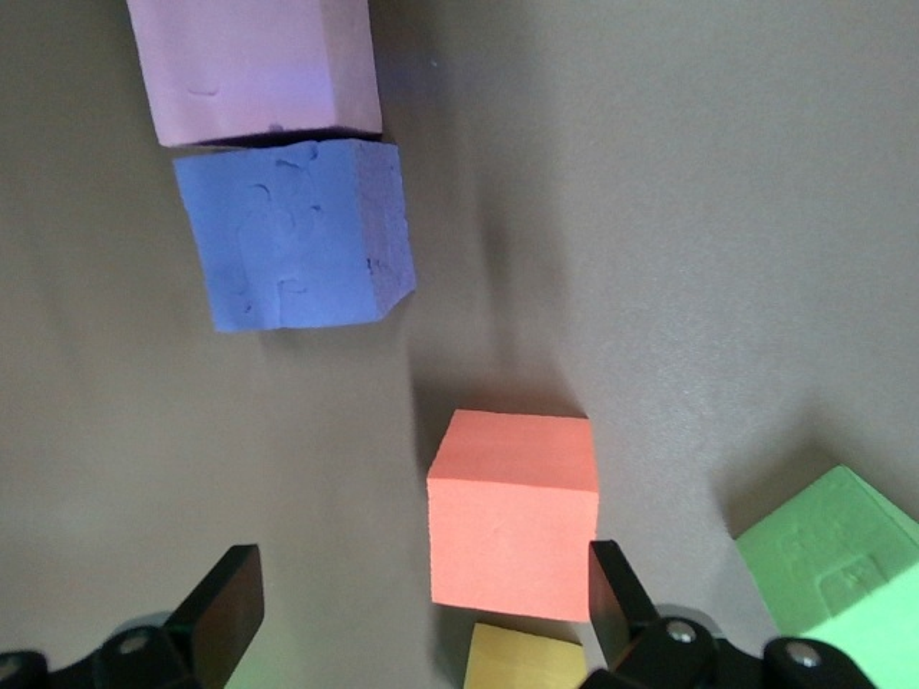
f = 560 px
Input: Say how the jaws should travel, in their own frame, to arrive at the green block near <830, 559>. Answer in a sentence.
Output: Travel 15.2 centimeters right, 2.7 centimeters down and 4.2 centimeters forward.
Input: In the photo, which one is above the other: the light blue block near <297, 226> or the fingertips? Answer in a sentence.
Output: In the photo, the light blue block near <297, 226> is above the fingertips.
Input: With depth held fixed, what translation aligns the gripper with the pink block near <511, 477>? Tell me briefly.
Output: 2.9 centimeters right and 0.8 centimeters up.
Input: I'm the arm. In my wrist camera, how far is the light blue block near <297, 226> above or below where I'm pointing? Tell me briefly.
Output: 9.6 centimeters up in the wrist view.
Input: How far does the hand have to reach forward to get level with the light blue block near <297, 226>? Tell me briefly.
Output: About 2.7 centimeters along the axis.
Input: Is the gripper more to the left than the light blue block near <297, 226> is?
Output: No.
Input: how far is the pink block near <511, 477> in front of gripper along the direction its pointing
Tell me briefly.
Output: Close to 4.0 centimeters.
